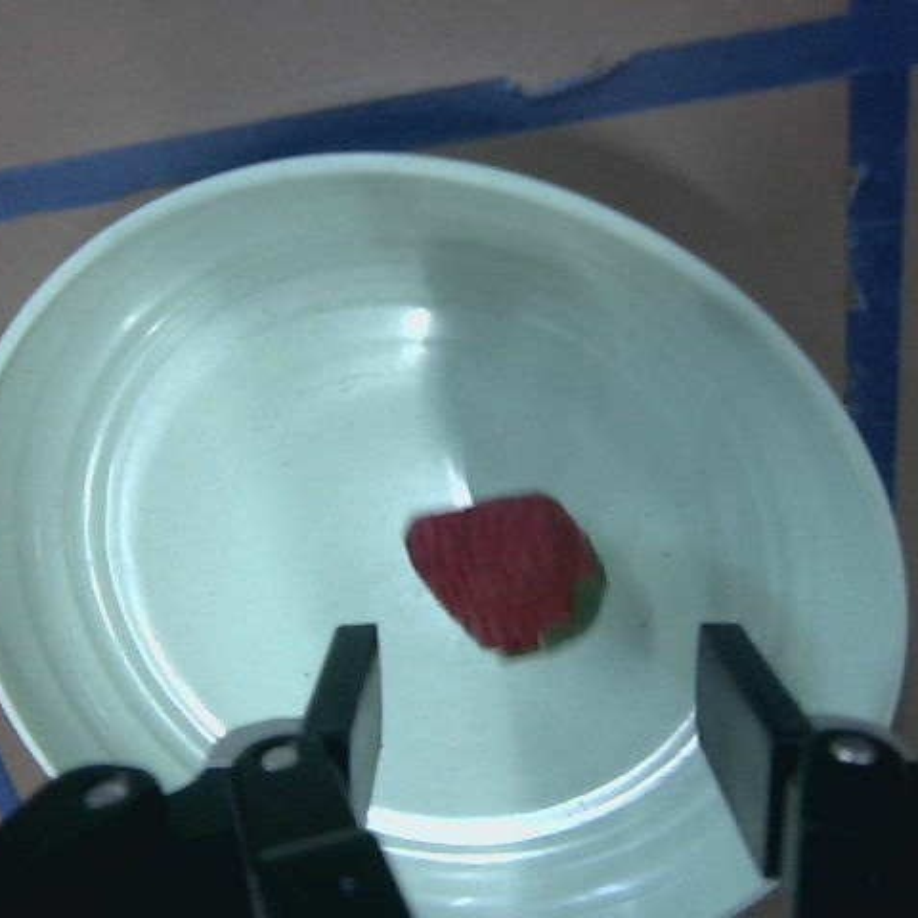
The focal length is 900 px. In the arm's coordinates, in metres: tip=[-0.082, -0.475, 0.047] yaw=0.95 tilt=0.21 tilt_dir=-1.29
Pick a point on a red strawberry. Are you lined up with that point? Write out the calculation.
Red strawberry: at (509, 565)
Going straight down, the gripper lands at: (551, 597)
Offset right in the picture ≈ -0.008 m
Offset up in the picture ≈ 0.006 m
Picture right, in the arm's axes = (cos(yaw), sin(yaw)) = (cos(0.95), sin(0.95)) = (0.582, 0.813)
Picture up, in the arm's axes = (-sin(yaw), cos(yaw)) = (-0.813, 0.582)
Move = offset right · picture right + offset up · picture up = -0.008 · (0.582, 0.813) + 0.006 · (-0.813, 0.582) = (-0.010, -0.003) m
Goal = tip + move = (-0.082, -0.475) + (-0.010, -0.003) = (-0.092, -0.478) m
Length of the move = √((-0.010)² + (-0.003)²) = 0.010 m
Lined up (within 0.02 m)? 0.010 < 0.02, so yes
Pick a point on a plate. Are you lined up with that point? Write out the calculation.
Plate: at (314, 352)
Going straight down, the gripper lands at: (551, 597)
Offset right in the picture ≈ -0.049 m
Offset up in the picture ≈ 0.048 m
Picture right, in the arm's axes = (cos(yaw), sin(yaw)) = (cos(0.95), sin(0.95)) = (0.582, 0.813)
Picture up, in the arm's axes = (-sin(yaw), cos(yaw)) = (-0.813, 0.582)
Move = offset right · picture right + offset up · picture up = -0.049 · (0.582, 0.813) + 0.048 · (-0.813, 0.582) = (-0.068, -0.012) m
Goal = tip + move = (-0.082, -0.475) + (-0.068, -0.012) = (-0.150, -0.487) m
Length of the move = √((-0.068)² + (-0.012)²) = 0.069 m
Lined up (within 0.02 m)? 0.069 ≥ 0.02, so no
